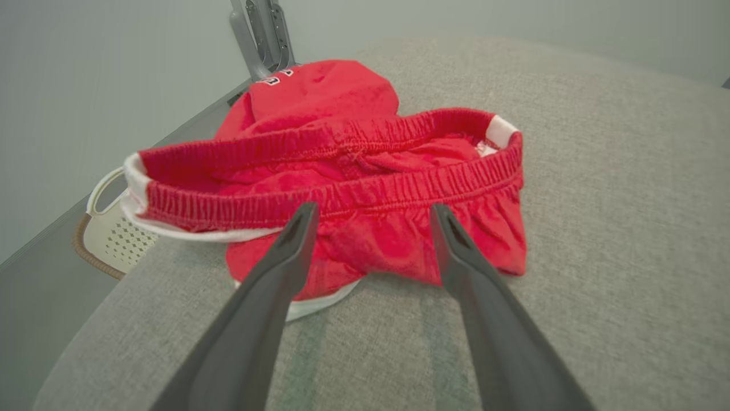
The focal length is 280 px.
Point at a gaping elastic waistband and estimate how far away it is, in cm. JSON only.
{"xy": [342, 194], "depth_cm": 13.0}
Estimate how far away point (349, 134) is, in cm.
14.0
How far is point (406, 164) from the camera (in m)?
0.138
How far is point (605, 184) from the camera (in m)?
0.158
